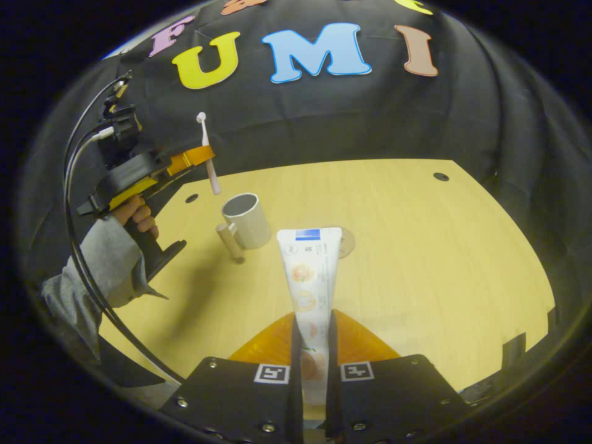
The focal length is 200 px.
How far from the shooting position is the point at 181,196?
0.69 m

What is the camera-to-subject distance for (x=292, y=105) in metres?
0.61

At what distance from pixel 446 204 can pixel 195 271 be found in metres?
0.63

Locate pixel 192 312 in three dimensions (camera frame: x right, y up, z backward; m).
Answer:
(-0.200, -0.189, -0.301)

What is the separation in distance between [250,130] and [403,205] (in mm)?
643

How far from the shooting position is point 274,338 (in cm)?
10.0

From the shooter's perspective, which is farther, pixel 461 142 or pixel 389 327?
pixel 461 142

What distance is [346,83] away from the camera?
51.5 cm

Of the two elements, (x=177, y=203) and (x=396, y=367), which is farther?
(x=177, y=203)

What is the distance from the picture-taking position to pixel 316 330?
4.55 inches

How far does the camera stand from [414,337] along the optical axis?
202 mm

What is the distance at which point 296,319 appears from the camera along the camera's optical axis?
0.12m

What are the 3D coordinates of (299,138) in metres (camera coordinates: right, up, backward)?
(0.007, 0.367, -0.706)

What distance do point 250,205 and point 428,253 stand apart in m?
0.38

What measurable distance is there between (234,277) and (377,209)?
359 millimetres

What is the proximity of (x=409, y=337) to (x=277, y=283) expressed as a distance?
0.24 meters

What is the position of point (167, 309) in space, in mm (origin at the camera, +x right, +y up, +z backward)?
(-272, -201, -308)

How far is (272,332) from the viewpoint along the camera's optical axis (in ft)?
0.36

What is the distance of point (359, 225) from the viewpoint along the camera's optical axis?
41.0 cm

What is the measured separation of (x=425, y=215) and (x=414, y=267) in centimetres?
17.3

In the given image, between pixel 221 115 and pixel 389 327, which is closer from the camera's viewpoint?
pixel 389 327

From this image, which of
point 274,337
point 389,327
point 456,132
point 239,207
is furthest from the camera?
point 456,132

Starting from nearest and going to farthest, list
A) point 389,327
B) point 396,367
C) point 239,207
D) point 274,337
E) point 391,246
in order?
1. point 396,367
2. point 274,337
3. point 389,327
4. point 391,246
5. point 239,207
